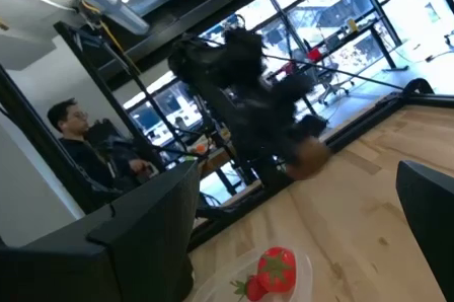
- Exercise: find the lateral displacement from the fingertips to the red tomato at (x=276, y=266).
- Left: 1.1 centimetres
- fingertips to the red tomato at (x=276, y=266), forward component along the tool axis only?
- 22.2 centimetres
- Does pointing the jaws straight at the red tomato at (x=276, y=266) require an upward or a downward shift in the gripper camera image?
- Down
